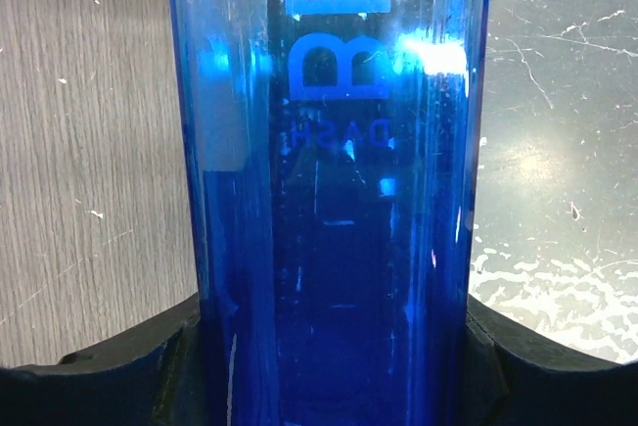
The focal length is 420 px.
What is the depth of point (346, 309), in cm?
9.6
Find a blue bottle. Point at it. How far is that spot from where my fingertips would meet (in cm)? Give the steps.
Where the fingertips would meet: pixel (333, 276), depth ~ 14.9 cm
Blue bottle: pixel (330, 75), depth ~ 8.6 cm
Forward = object depth - fingertip depth = 8.6 - 14.9 = -6.3 cm
Right of the fingertips ~ 0.0 cm
Down from the fingertips ~ -4.8 cm
Straight-line distance = sqrt(forward**2 + right**2 + down**2) = sqrt((-6.3)**2 + 0.0**2 + (-4.8)**2) = 7.9 cm
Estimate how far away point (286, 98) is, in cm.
8.7
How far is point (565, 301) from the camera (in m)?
0.343
